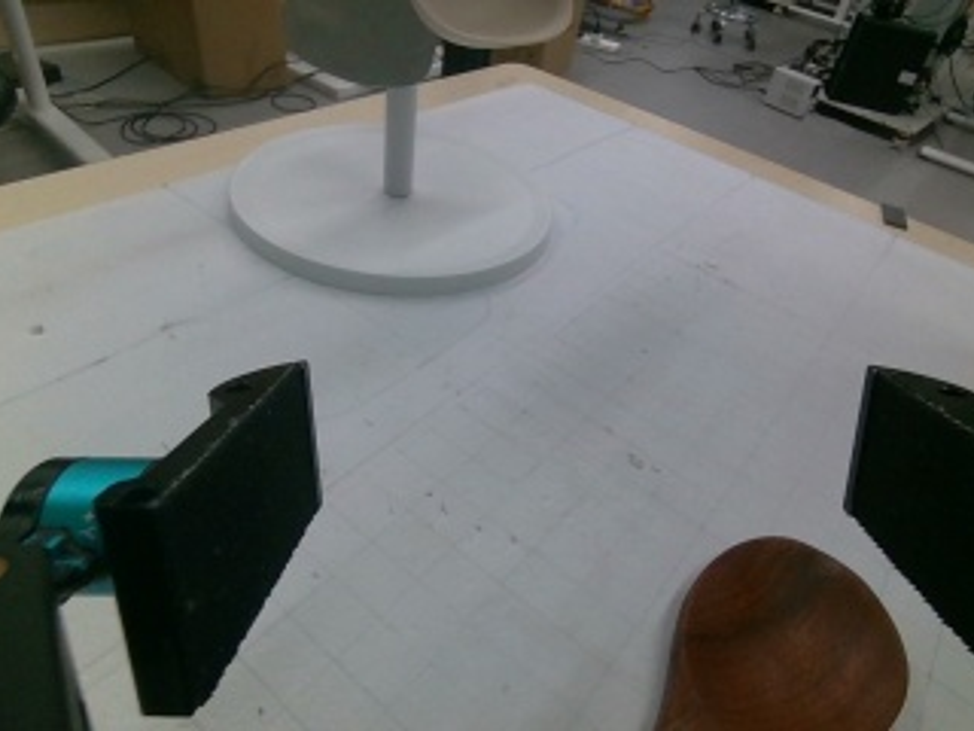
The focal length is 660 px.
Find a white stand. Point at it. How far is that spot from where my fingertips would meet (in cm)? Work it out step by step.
Where the fingertips would meet: pixel (574, 408), depth ≈ 11.4 cm
White stand: pixel (439, 236), depth ≈ 40.4 cm
Forward = object depth - fingertip depth = 40.4 - 11.4 = 29.0 cm
Right of the fingertips ≈ -5.7 cm
Down from the fingertips ≈ -8.6 cm
Straight-line distance = sqrt(forward^2 + right^2 + down^2) = sqrt(29.0^2 + (-5.7)^2 + (-8.6)^2) = 30.8 cm
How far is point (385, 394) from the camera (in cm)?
31.0
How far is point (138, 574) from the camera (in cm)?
6.0
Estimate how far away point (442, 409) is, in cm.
30.8
